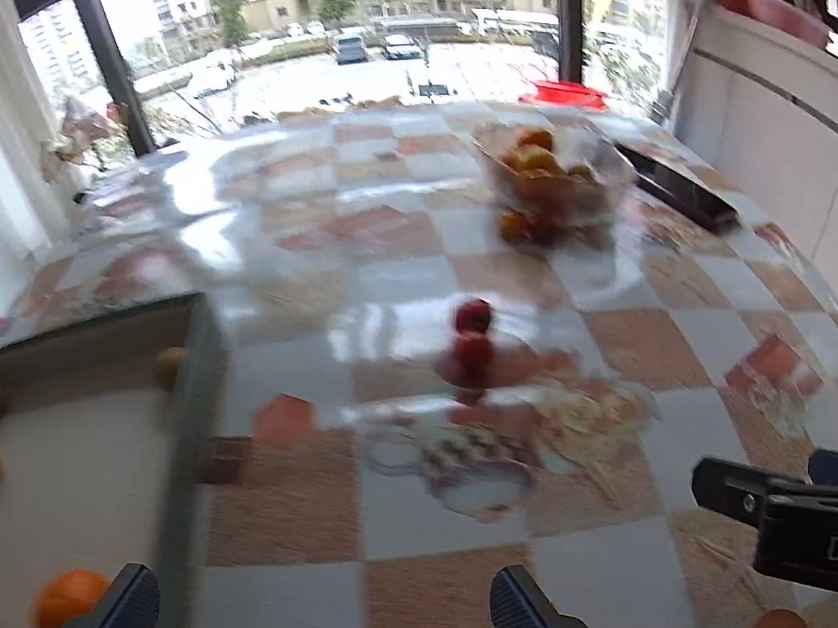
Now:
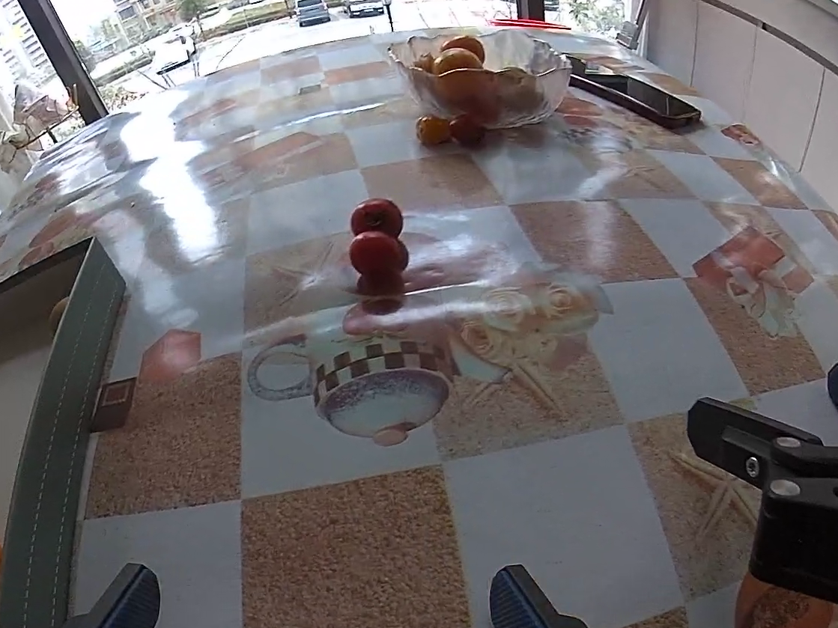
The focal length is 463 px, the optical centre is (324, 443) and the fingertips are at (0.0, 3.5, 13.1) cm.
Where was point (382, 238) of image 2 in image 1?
[483, 339]
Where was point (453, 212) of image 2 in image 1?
[531, 312]
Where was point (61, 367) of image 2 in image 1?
[183, 419]
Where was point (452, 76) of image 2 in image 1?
[539, 180]
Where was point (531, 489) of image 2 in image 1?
[594, 564]
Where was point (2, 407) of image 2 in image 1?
[85, 441]
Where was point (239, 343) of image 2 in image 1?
[351, 417]
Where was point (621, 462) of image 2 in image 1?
[661, 545]
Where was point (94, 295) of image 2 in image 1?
[201, 348]
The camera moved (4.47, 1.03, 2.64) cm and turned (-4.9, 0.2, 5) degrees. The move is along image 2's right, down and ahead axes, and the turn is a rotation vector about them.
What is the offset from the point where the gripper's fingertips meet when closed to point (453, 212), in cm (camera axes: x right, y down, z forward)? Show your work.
Same point in image 1: (531, 312)
Lens distortion: too large to triangulate
Estimated depth ≈ 19.8 cm
Right of the camera ≈ 6.3 cm
Down from the camera ≈ -11.1 cm
From the fingertips = (right, down, depth) - fingertips = (6.3, -11.1, 19.8) - (0.0, 3.5, 13.1) = (6.3, -14.6, 6.7) cm
Is that point where the fingertips would close? no
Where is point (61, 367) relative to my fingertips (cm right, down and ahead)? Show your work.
Same point in image 1: (183, 419)
Lens distortion: too large to triangulate
Estimated depth ≈ 16.3 cm
Right of the camera ≈ -10.5 cm
Down from the camera ≈ -3.1 cm
From the fingertips = (right, down, depth) - fingertips = (-10.5, -3.1, 16.3) - (0.0, 3.5, 13.1) = (-10.5, -6.6, 3.2) cm
Is that point where the fingertips would close? no
